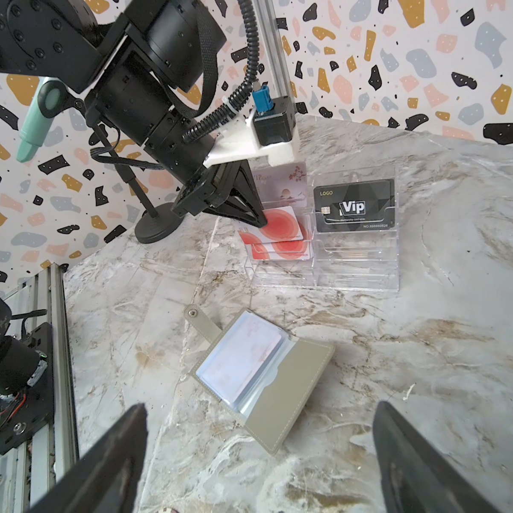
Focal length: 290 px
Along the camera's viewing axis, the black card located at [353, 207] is 12.6 inches out.
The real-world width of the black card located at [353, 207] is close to 2.0 inches.
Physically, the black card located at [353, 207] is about 3.4 inches in length.
